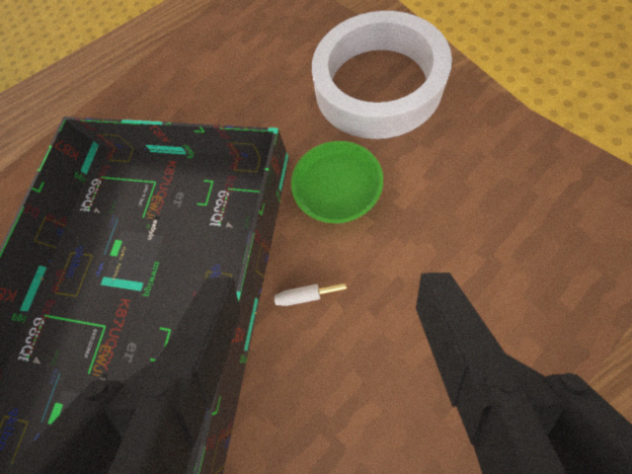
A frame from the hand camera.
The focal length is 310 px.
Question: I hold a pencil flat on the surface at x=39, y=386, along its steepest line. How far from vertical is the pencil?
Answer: 90°

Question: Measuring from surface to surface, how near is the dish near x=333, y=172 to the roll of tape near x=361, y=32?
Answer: 0.5 in

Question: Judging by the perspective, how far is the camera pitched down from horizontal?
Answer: 70°

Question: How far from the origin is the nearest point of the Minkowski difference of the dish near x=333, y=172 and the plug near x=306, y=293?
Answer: 1.5 in

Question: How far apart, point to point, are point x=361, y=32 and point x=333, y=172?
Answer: 4.6 in

